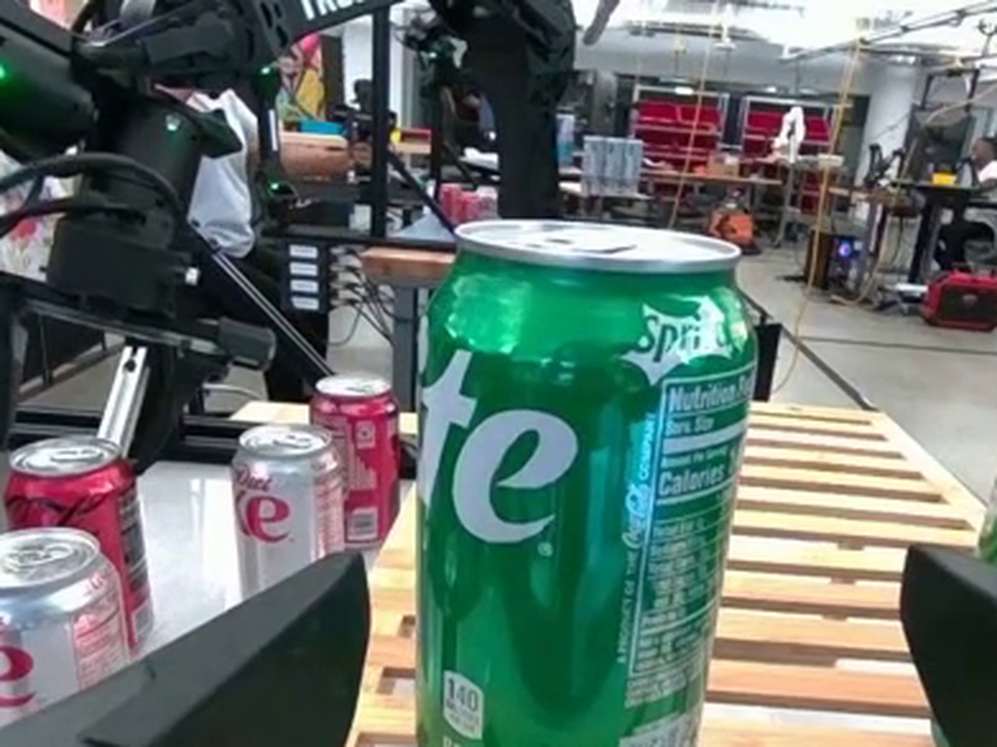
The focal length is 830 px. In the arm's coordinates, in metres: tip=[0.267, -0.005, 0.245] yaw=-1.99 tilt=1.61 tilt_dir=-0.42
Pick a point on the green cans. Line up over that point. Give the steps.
Green cans: pixel (577, 521)
Going straight down, the gripper lands: below the image
Gap right in the image ≈ -0.008 m
Gap up in the image ≈ 0.039 m
Image right, in the arm's axes = (cos(yaw), sin(yaw)) = (cos(-1.99), sin(-1.99)) = (-0.407, -0.913)
Image up, in the arm's axes = (-sin(yaw), cos(yaw)) = (0.913, -0.407)
Move = gap right * image right + gap up * image up = -0.008 * (-0.407, -0.913) + 0.039 * (0.913, -0.407) = (0.039, -0.009) m
New position = tip + move = (0.267, -0.005) + (0.039, -0.009) = (0.306, -0.014) m
Distance to move = sqrt(0.039^2 + (-0.009)^2) = 0.040 m
Lined up before moving (within 0.02 m)? 0.040 >= 0.02, so no
